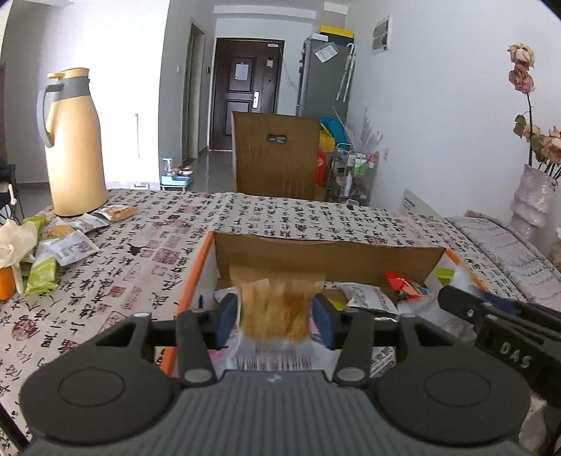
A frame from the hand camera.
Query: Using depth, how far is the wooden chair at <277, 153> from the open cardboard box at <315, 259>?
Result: About 85.1 centimeters
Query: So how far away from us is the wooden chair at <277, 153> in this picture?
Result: About 108.3 centimeters
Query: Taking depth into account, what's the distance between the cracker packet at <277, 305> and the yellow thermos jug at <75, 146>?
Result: About 51.0 centimeters
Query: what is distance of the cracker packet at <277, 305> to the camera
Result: About 14.2 centimeters
